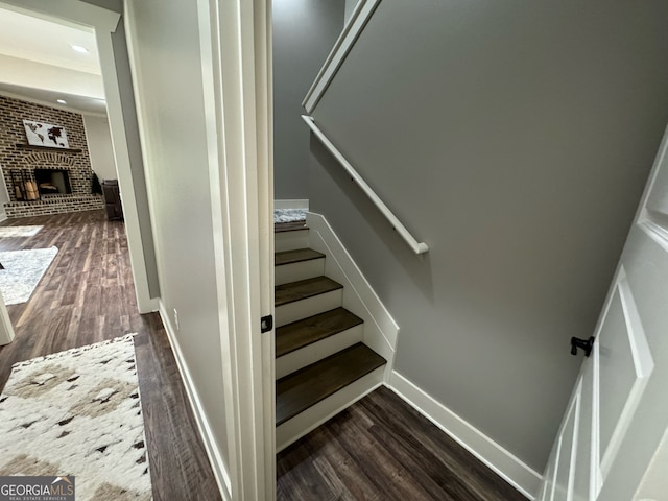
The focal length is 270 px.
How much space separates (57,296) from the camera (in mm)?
2590

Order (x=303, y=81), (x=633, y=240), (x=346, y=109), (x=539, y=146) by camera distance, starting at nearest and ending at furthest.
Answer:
(x=633, y=240) < (x=539, y=146) < (x=346, y=109) < (x=303, y=81)

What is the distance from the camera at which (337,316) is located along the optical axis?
1893mm

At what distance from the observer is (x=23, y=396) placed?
1.51 meters

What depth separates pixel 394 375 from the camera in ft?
5.61

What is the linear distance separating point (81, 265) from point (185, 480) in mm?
3450

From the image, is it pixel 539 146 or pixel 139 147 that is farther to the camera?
pixel 139 147

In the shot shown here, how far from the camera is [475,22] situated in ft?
3.69

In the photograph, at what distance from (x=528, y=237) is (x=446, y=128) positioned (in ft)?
1.98

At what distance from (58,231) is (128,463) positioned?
5.63m

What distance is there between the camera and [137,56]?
5.40 feet

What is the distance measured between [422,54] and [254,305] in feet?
4.55

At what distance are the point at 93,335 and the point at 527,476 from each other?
2.83 m

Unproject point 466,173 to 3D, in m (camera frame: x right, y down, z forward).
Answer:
(0.60, -0.35, 1.23)

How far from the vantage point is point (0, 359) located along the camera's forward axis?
1774mm

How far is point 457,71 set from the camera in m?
1.20

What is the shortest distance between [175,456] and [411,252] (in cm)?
152

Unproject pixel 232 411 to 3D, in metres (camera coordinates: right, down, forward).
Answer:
(-0.32, 0.51, 0.86)

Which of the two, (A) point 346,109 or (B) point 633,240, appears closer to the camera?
(B) point 633,240

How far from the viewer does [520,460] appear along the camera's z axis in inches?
47.8

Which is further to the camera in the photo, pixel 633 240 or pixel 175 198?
pixel 175 198

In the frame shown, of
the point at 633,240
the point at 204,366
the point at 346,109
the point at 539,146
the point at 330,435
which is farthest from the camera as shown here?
the point at 346,109

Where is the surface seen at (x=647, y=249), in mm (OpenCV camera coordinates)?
(630, -1, 547)
